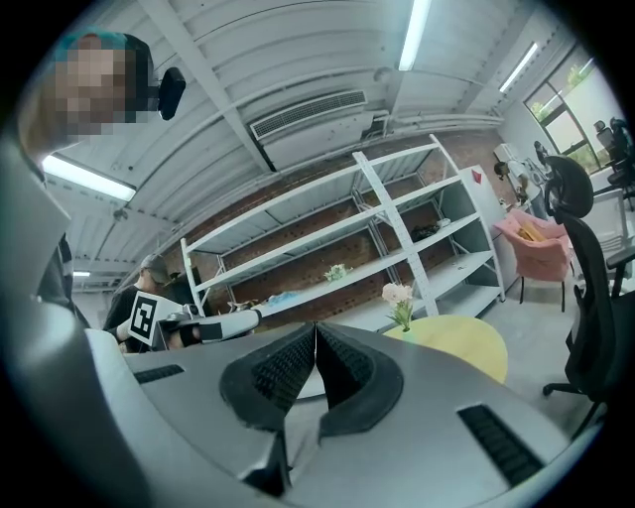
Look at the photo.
Question: please estimate depth for pixel (349, 244)
Answer in a sentence.
Answer: It's roughly 1.78 meters from the lens.

Question: Find any flowers and give the pixel.
Answer: (398, 297)

Question: Range to pixel (198, 141)? Tell me briefly.
Answer: Roughly 1.16 meters.

